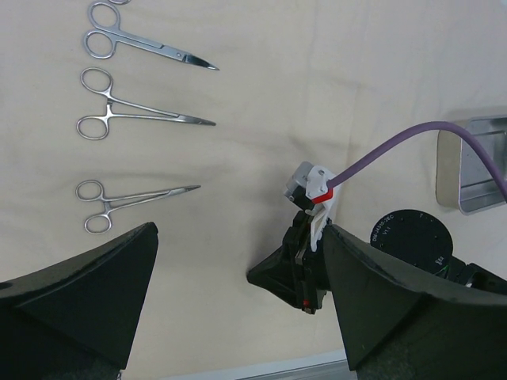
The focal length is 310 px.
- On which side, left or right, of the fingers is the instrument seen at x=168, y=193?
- left
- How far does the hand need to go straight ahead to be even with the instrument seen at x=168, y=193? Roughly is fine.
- 137 mm
